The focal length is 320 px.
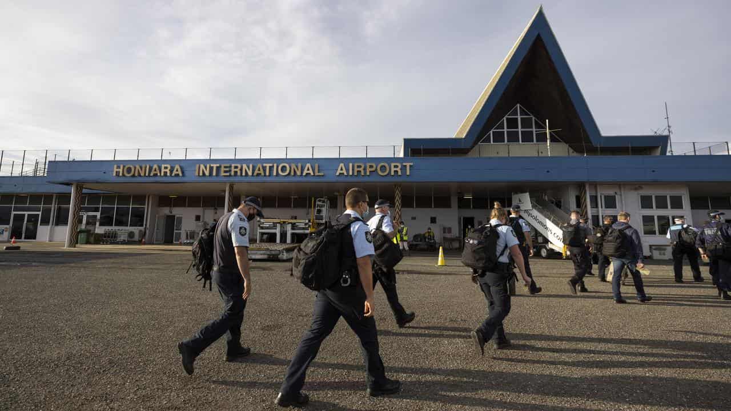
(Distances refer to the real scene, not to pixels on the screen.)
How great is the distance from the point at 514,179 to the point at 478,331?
1477 centimetres

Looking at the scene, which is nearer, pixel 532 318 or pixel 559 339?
pixel 559 339

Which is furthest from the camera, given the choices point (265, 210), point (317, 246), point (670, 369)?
point (265, 210)

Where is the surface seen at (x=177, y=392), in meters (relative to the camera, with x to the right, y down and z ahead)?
(-1.62, 1.61, 2.79)

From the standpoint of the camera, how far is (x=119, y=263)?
38.0ft

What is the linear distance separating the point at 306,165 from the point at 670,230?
14.9 metres

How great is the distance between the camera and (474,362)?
3.49 m

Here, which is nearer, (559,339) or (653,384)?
(653,384)

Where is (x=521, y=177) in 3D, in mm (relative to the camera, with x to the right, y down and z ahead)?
(8002, -1454, 16625)

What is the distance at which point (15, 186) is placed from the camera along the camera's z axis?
2395 centimetres

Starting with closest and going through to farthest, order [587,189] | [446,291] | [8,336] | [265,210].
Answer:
[8,336], [446,291], [587,189], [265,210]

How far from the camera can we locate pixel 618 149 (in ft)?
65.3

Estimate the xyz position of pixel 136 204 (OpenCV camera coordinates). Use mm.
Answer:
(-17729, -66, 25062)

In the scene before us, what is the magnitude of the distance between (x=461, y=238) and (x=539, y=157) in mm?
7951

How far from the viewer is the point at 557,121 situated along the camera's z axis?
66.8 ft

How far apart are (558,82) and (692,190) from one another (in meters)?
10.0

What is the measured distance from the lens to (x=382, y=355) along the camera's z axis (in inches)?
145

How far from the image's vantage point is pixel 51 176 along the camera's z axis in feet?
62.3

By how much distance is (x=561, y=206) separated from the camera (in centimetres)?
1869

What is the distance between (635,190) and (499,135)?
7.98m

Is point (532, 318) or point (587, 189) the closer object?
point (532, 318)

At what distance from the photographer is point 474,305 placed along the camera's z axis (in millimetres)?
6023

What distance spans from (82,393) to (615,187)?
2118 cm
